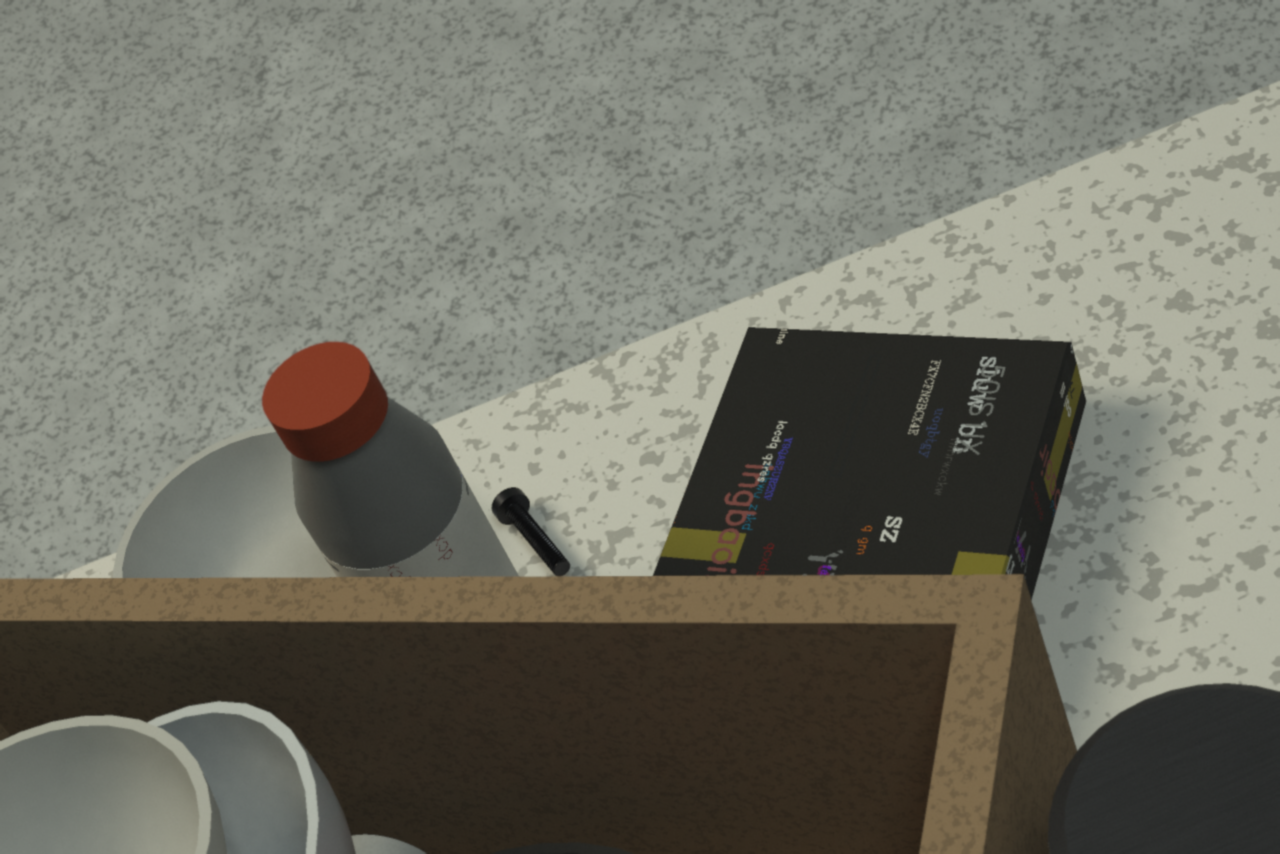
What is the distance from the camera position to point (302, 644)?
23.51 inches

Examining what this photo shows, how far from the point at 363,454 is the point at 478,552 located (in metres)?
0.053

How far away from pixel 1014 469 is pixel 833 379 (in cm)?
6.7

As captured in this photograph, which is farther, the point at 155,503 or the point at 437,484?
the point at 155,503

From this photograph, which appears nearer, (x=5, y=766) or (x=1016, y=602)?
(x=1016, y=602)

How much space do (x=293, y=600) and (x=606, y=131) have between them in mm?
1524

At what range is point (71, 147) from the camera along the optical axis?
2.305 metres

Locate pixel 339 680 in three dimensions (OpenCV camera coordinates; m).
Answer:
(-0.074, 0.063, 0.607)

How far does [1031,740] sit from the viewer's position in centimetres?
53.7

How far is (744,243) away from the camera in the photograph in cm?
194.8

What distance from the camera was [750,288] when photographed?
6.277 feet

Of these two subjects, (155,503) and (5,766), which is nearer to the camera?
(5,766)

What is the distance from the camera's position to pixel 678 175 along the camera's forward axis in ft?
6.641

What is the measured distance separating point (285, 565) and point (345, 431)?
0.486 ft

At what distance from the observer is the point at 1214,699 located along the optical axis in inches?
19.57

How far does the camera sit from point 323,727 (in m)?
0.627

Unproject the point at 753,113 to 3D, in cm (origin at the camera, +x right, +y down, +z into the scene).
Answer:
(9.5, -26.1, 204.6)

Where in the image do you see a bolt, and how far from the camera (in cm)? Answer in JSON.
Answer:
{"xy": [518, 515], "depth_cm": 74.5}
